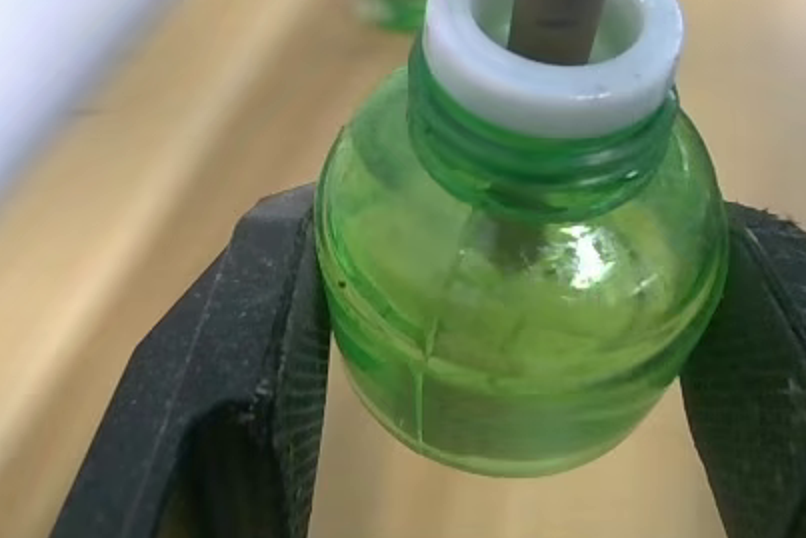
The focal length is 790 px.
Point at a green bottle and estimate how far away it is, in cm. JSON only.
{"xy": [523, 241], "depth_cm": 6.7}
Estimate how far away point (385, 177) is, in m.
0.07
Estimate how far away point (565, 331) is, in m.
0.07
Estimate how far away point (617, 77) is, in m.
0.06
